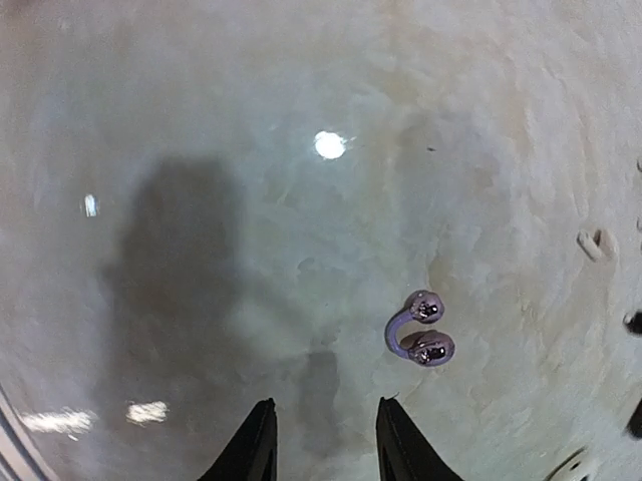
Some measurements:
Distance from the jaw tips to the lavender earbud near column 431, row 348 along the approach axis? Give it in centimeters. 3.3 centimeters
